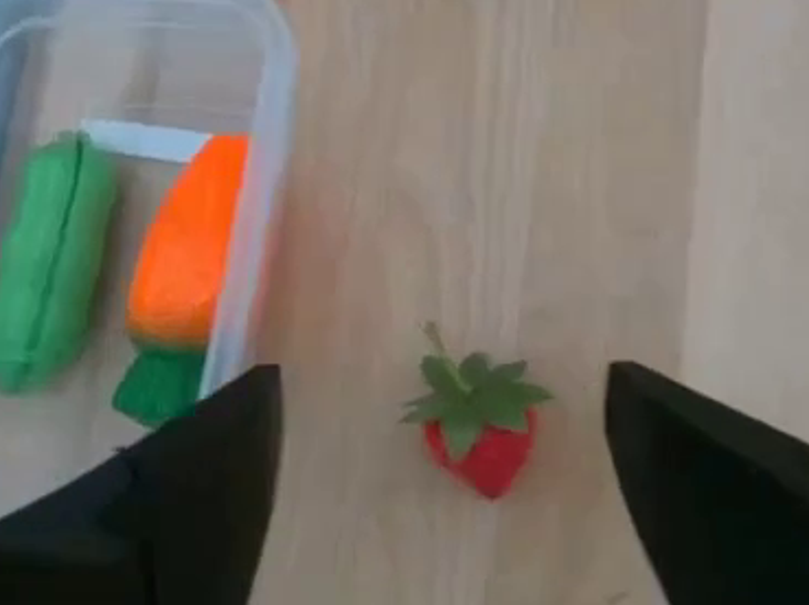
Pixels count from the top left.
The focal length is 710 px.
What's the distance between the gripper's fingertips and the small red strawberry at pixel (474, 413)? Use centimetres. about 8.4 centimetres
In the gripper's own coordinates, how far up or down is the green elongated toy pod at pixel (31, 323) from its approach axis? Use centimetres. 3.8 centimetres down
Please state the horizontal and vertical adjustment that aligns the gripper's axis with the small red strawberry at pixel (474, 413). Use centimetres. 1.6 centimetres right and 4.6 centimetres down
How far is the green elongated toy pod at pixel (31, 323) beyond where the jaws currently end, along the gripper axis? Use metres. about 0.107 metres
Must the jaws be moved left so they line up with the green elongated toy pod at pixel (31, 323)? yes
